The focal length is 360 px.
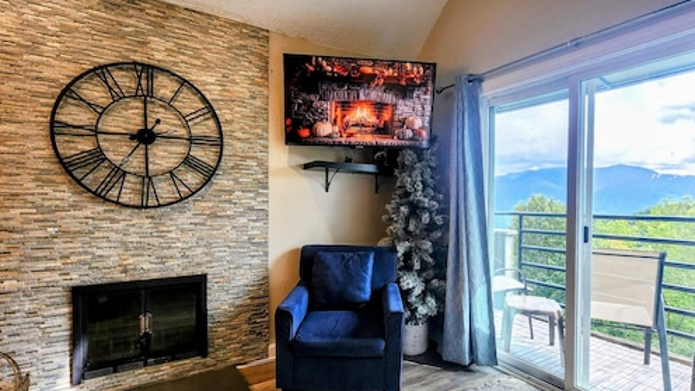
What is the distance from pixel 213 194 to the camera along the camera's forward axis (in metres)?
2.68

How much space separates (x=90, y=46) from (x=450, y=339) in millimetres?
3021

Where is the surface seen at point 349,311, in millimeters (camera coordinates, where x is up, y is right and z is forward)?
(-830, 27, 2567)

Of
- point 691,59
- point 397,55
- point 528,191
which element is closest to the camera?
point 691,59

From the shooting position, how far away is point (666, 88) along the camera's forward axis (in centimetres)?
178

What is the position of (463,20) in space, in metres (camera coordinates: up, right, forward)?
(1.38, 0.92, 2.79)

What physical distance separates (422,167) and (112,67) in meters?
2.15

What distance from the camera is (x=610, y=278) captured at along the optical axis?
6.43 feet

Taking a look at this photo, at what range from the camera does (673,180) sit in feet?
5.65

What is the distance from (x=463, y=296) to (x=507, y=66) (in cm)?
163

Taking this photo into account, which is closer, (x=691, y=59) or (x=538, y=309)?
(x=691, y=59)

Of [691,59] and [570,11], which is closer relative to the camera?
[691,59]

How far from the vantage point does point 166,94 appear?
2.53 metres

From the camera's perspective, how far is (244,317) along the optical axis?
278cm

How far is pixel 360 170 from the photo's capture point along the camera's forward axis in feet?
9.48

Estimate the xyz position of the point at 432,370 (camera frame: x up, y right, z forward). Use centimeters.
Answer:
(-127, 62, 254)

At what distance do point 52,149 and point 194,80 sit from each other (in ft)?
2.96

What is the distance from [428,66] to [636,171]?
154cm

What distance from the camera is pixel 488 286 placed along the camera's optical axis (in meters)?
2.52

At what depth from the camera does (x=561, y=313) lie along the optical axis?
87.3 inches

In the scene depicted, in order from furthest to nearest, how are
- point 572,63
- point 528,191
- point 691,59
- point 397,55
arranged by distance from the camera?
point 397,55
point 528,191
point 572,63
point 691,59

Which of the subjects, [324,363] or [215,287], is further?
[215,287]

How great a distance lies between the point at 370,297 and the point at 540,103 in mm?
1836
